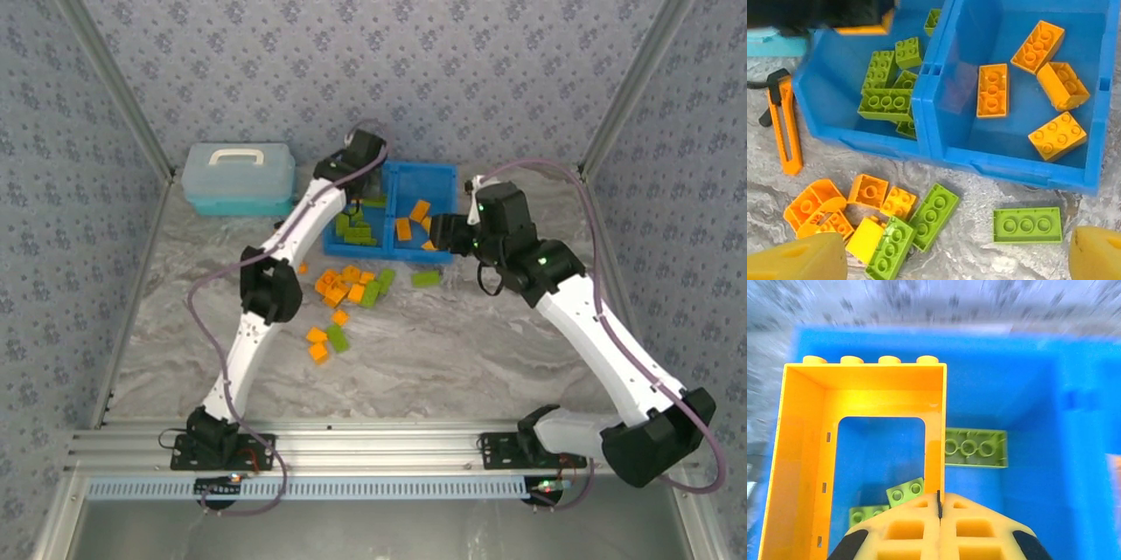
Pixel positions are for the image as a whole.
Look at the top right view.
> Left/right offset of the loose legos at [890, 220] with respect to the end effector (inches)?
left: 2.5
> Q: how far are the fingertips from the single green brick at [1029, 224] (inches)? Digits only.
11.0
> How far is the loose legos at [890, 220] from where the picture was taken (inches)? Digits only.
15.0
